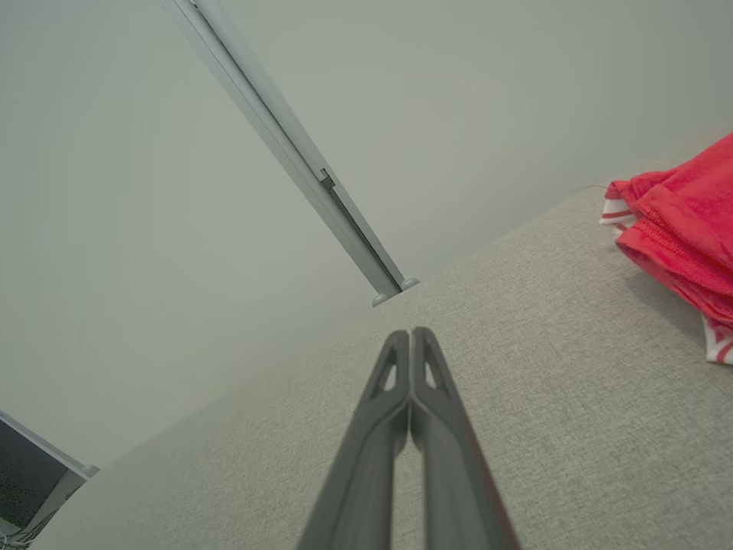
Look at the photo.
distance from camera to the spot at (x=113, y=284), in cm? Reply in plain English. The camera sees the spot at (x=113, y=284) at a depth of 80.2 cm.
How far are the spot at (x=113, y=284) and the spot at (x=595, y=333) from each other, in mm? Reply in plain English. From the spot at (x=113, y=284) to the spot at (x=595, y=333) it is 875 mm.
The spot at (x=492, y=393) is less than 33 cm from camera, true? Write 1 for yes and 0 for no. 1
